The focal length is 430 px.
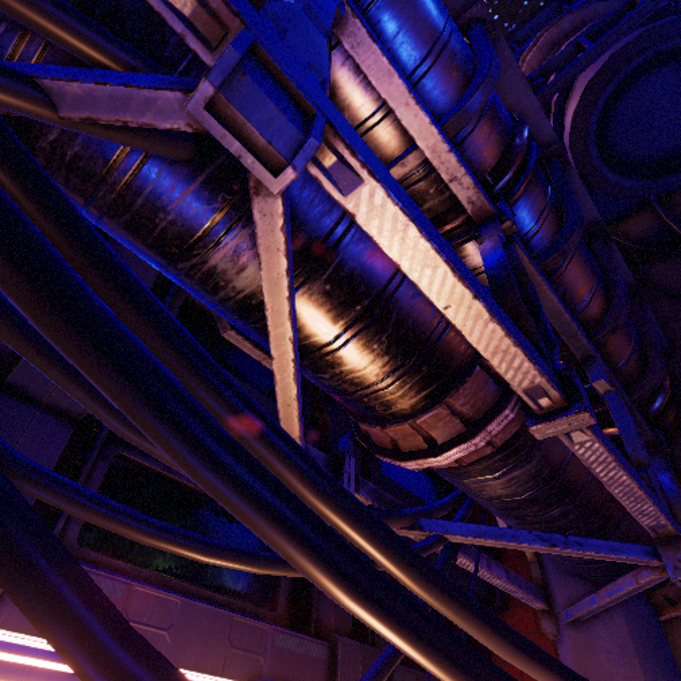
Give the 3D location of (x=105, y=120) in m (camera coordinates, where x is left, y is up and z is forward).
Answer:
(0.81, 0.76, 1.45)

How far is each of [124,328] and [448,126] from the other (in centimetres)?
370

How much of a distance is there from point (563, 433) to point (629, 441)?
2411 millimetres

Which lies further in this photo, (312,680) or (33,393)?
(312,680)

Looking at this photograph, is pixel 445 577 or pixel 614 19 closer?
pixel 445 577

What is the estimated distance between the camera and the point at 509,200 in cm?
466

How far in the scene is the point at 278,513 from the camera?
1345 mm

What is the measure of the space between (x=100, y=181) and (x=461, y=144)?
3480mm

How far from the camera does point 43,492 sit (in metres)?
1.67

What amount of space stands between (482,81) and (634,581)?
5000mm

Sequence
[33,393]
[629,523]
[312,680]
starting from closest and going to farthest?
1. [33,393]
2. [629,523]
3. [312,680]

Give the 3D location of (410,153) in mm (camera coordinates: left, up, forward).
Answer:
(-632, 1738, 4143)

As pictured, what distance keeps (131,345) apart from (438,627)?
62.2 inches

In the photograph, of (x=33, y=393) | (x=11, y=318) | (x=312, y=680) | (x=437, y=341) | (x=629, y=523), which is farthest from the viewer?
(x=312, y=680)

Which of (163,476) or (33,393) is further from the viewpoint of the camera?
(163,476)

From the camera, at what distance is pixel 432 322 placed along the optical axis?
2844 mm

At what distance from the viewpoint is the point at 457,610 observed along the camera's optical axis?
2.35m

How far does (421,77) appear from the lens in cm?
396

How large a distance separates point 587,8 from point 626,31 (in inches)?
305

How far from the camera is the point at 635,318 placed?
7241 mm

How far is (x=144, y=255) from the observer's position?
94.9 inches

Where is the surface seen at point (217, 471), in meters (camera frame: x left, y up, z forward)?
(0.37, -0.39, 1.26)

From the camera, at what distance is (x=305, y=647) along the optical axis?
535cm
